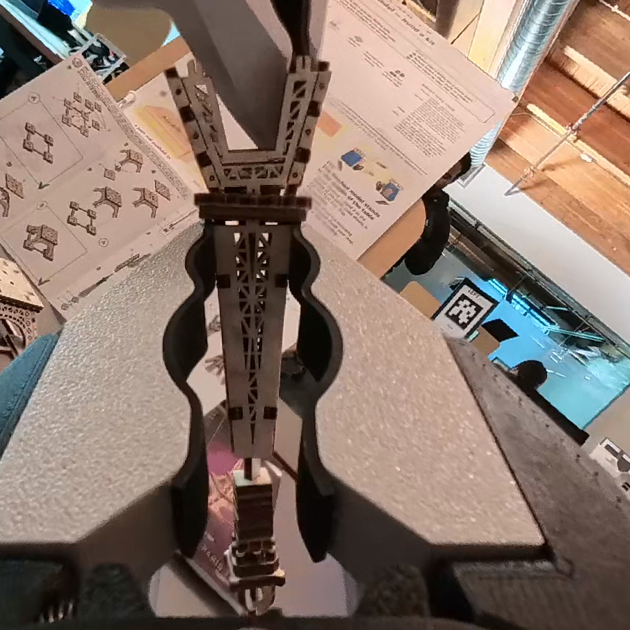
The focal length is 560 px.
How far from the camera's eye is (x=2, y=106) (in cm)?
45.3

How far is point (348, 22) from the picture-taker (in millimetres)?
656

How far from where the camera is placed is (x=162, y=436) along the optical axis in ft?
0.246

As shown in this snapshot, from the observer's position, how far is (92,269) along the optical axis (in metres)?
0.460

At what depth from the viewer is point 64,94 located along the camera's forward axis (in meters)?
0.476

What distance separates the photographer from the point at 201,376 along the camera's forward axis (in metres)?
0.431

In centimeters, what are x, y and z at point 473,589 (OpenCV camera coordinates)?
(1.6, 2.8, 6.4)

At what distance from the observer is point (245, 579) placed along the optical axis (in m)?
0.150

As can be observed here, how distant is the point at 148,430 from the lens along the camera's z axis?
0.248 ft

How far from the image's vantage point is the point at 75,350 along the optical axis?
3.40 inches
